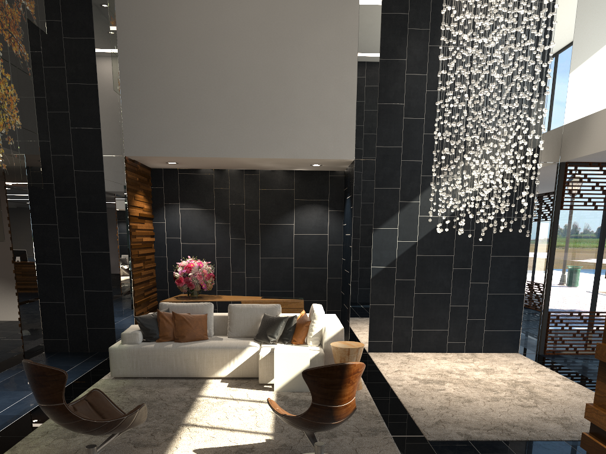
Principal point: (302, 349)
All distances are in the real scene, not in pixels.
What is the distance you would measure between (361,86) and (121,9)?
3.31 metres

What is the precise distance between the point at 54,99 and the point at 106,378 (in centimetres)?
393

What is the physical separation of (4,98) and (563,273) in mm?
7382

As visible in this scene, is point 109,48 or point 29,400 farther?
point 109,48

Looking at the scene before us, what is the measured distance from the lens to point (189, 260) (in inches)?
315

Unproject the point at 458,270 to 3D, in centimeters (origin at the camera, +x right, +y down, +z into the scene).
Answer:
(231, -117, 757)

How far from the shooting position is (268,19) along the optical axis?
6.77 meters

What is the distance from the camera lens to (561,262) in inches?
298

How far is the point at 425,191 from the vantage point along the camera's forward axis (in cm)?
731

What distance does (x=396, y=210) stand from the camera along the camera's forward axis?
7.36 metres

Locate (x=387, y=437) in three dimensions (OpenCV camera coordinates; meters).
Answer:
(0.74, 0.78, 4.50)

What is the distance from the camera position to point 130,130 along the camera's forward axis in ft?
23.0

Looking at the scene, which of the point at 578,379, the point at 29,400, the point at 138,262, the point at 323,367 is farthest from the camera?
the point at 138,262

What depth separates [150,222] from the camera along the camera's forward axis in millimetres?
8378

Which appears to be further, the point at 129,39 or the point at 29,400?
the point at 129,39

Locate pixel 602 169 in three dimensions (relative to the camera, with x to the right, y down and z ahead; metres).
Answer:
(4.22, -2.54, 7.20)

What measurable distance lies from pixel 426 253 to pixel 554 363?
240 centimetres

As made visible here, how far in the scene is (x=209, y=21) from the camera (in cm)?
676

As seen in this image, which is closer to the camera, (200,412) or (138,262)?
(200,412)

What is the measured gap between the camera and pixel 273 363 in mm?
5940

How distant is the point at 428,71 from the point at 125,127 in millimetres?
4212

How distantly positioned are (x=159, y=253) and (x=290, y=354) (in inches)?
162

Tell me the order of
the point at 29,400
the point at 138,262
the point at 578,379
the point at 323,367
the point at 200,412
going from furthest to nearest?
the point at 138,262, the point at 578,379, the point at 29,400, the point at 200,412, the point at 323,367
